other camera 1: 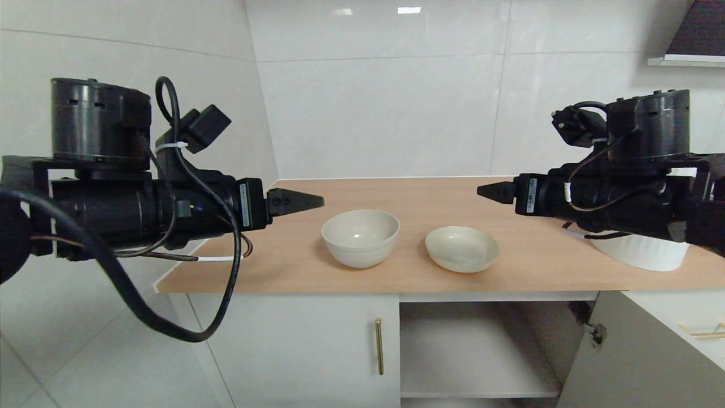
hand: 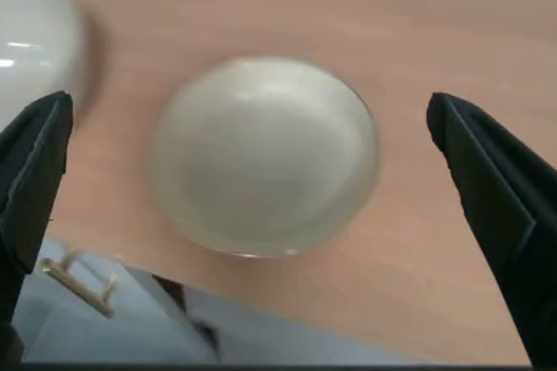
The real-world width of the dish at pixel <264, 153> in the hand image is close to 14.1cm.
